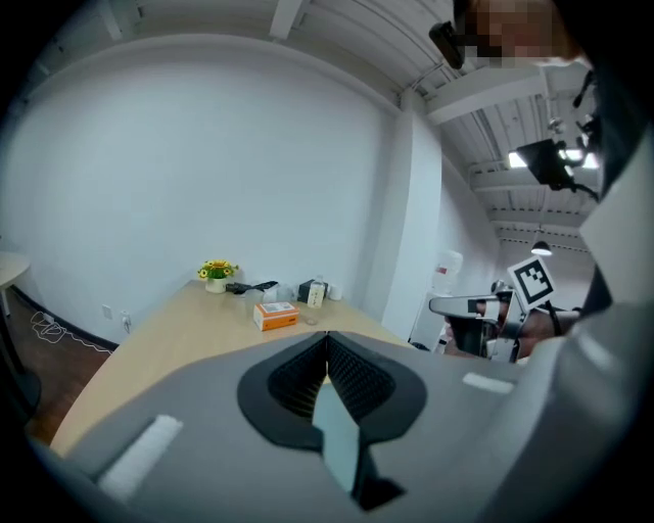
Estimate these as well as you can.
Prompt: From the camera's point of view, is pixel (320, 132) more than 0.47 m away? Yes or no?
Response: yes

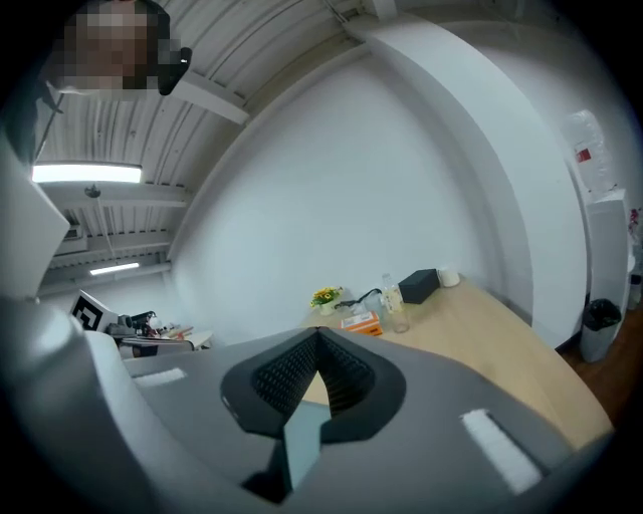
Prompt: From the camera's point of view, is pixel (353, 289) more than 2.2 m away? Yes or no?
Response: no

